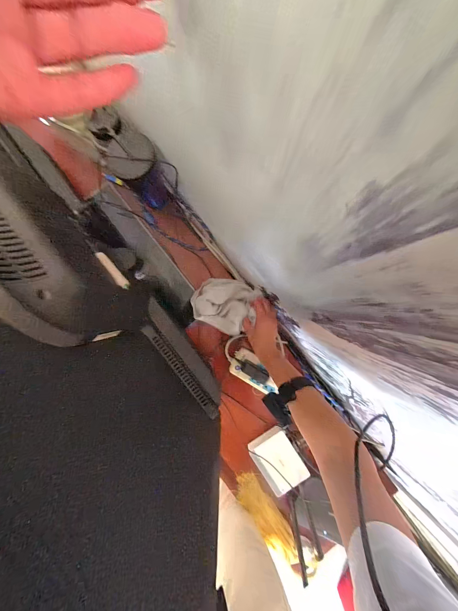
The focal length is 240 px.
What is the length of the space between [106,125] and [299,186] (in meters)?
0.53

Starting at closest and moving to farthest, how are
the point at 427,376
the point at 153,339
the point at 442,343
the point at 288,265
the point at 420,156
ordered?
the point at 420,156, the point at 442,343, the point at 427,376, the point at 288,265, the point at 153,339

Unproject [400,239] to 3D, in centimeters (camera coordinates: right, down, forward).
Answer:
(9.9, -3.8, 13.6)

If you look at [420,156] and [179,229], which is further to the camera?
[179,229]

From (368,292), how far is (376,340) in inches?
2.99

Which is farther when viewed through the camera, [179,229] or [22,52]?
[179,229]

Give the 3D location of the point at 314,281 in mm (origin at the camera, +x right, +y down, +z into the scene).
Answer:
(102, -28, 282)

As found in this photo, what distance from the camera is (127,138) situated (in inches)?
19.21

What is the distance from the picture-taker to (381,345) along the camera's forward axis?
0.25m

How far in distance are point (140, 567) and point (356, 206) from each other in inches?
15.65

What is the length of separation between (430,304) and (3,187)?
42.9 centimetres

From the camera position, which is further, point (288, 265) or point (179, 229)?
point (179, 229)

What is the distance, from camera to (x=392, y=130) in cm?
10.2

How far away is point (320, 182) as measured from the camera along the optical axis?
0.16m

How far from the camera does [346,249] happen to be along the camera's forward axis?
18.6cm

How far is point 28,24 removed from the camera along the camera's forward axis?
0.10 m

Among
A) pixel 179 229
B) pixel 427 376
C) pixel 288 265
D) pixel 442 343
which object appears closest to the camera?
pixel 442 343

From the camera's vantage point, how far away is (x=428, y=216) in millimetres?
114

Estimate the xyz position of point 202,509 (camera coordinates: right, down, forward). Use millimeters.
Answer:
(-36, 271, 314)

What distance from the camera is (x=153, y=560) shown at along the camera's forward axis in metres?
0.26

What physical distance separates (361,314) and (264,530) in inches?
29.28

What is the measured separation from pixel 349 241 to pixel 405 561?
290 mm

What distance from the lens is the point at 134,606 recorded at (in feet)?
0.75
